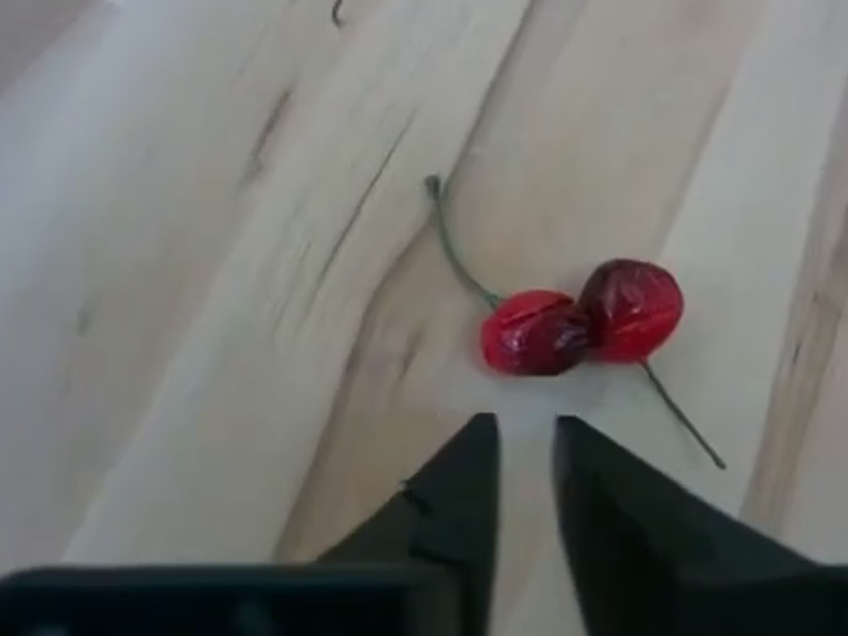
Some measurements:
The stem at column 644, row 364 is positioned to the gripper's right.
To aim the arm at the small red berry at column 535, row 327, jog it 0.002 metres to the right and 0.015 metres up.
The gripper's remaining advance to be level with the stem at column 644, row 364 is 0.035 metres.
